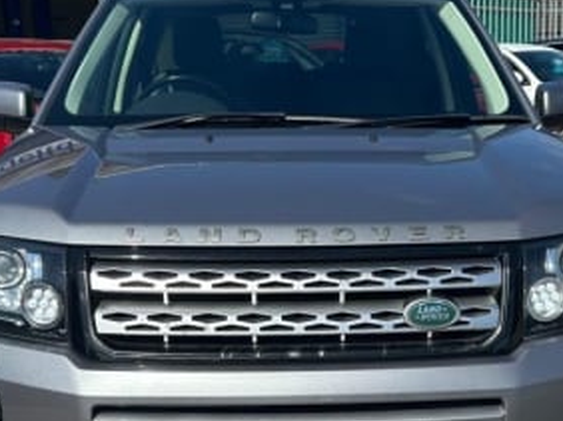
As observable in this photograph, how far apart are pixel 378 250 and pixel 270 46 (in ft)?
4.80

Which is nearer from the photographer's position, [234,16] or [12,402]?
[12,402]

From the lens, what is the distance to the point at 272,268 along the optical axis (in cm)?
223

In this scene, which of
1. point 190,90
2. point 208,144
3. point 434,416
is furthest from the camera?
point 190,90

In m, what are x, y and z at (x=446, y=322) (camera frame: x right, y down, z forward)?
(0.38, 0.26, 2.24)

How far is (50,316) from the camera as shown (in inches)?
91.0

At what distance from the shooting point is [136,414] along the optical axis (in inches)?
85.9

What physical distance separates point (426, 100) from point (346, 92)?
0.27 m

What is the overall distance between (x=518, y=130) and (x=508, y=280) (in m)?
0.96

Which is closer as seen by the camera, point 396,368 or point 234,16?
point 396,368

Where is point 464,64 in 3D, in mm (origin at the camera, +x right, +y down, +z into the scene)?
(663, -523, 3567)

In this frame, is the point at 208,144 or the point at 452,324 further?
the point at 208,144

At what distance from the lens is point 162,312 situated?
223 centimetres

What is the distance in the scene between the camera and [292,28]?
11.7 ft

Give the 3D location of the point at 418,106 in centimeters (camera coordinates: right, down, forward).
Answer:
(46, -35, 331)

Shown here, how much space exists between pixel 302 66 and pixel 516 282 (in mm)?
1408

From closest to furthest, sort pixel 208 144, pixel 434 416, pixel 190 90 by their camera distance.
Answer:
1. pixel 434 416
2. pixel 208 144
3. pixel 190 90

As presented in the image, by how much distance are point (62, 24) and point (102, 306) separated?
26.5m

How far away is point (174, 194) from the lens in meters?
2.39

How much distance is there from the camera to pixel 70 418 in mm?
2200

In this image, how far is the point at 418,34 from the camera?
3637mm

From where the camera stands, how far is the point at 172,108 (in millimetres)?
3300

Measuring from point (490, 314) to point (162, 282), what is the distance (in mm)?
769
